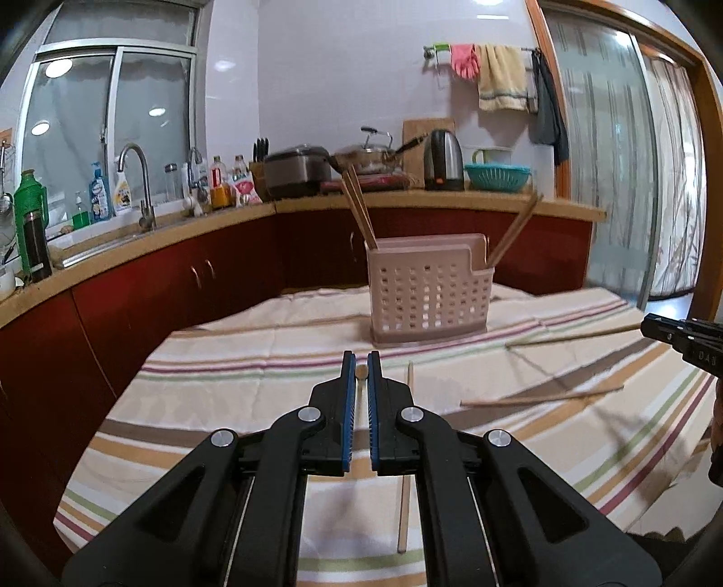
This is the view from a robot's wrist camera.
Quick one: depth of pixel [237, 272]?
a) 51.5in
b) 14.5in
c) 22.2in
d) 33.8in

d

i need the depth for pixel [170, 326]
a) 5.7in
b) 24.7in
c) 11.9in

b

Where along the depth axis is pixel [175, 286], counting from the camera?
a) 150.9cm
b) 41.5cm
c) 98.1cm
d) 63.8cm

d

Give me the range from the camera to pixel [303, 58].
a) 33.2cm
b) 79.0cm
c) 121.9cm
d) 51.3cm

c

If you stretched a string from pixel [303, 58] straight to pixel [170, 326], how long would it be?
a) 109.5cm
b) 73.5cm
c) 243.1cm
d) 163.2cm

d

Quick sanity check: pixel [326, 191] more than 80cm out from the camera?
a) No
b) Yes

b

